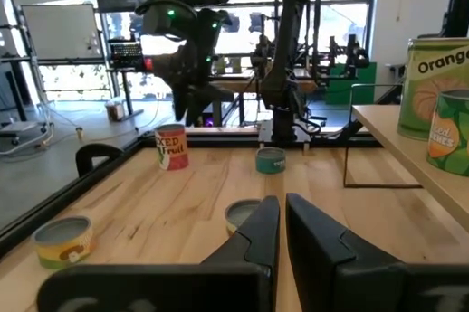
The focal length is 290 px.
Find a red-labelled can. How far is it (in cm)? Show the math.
Location: (170, 133)
Edge pixels: (169, 124), (174, 169)
Span in the image = √((174 - 169)² + (169 - 124)²) = 45 px
Physical span ≈ 9.6 cm
Depth = focal length · physical span / span in the image = 290 · 9.6 / 45 = 61.9 cm
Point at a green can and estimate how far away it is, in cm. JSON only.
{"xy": [444, 59], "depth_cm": 27.4}
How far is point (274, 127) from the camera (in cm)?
73.5
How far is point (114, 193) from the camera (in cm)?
52.9
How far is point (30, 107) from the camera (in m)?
3.934
